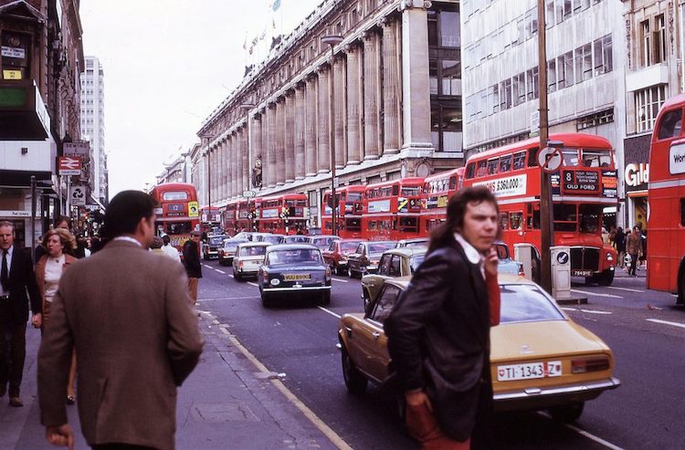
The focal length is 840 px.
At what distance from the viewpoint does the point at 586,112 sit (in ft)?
132

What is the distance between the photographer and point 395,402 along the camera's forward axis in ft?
29.1

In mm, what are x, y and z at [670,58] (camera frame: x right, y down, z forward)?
(13581, -6876, 34562)

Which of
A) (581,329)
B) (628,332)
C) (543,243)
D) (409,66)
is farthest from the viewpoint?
(409,66)

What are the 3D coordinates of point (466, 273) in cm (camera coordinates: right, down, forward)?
(56, 22, 378)

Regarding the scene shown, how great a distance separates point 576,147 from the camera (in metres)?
25.9

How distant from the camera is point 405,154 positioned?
61500 mm

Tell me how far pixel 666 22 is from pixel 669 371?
93.3ft

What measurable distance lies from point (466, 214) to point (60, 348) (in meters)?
1.93

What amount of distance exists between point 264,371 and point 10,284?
4107 millimetres

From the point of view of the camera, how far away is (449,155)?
2462 inches

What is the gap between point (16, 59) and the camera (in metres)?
31.4

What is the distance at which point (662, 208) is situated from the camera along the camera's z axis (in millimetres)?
17875

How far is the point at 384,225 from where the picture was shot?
150 ft

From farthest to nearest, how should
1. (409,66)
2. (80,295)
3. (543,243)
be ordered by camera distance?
1. (409,66)
2. (543,243)
3. (80,295)

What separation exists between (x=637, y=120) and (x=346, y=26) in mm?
43860

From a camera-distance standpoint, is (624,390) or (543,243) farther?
(543,243)

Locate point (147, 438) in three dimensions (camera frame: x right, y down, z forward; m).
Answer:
(-0.83, 0.91, 3.56)

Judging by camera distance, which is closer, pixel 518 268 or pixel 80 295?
pixel 80 295

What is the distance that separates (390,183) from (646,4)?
51.1ft

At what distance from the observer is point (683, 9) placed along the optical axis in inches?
1337

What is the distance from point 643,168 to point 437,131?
29598 mm

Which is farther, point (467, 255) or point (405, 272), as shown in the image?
point (405, 272)
